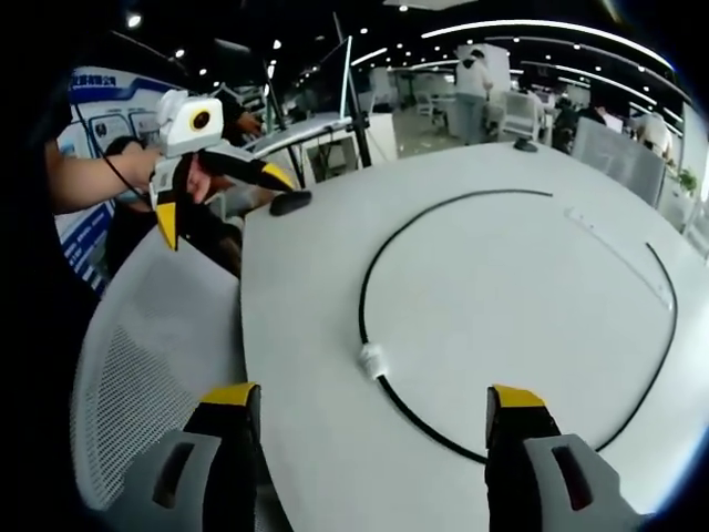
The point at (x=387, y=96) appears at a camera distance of 162 inches.
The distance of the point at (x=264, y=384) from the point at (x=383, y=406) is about 5 inches.
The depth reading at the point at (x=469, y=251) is 12 inches.
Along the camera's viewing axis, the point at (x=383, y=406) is 7 inches out.
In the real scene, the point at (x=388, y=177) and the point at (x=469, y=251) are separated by 12 inches, point to point.
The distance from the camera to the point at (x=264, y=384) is 8 inches.
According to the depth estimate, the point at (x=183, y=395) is 7 inches from the camera.
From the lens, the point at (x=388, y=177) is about 21 inches away.
